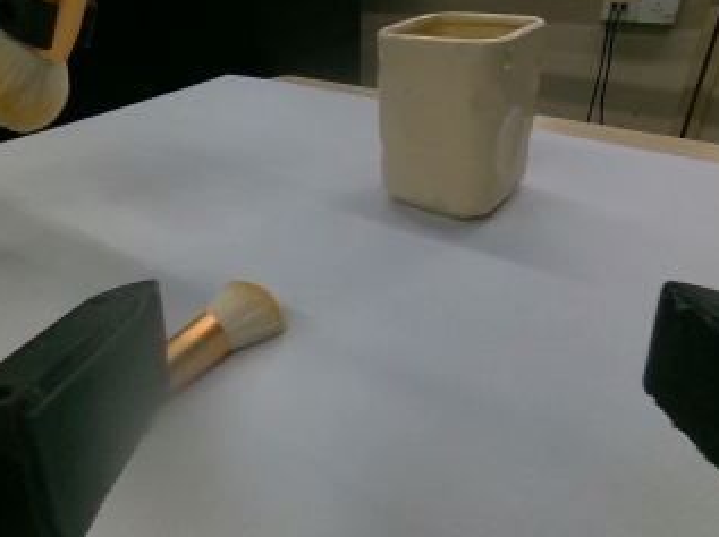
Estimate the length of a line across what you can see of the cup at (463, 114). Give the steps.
Actual span ≈ 9.7 cm
Opposite edges: (380, 110), (534, 118)
Span in pixels = sqrt((534 - 380)^2 + (118 - 110)^2) = 154 px
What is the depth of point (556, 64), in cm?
140.3
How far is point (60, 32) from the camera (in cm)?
23.6
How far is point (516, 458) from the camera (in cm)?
17.7
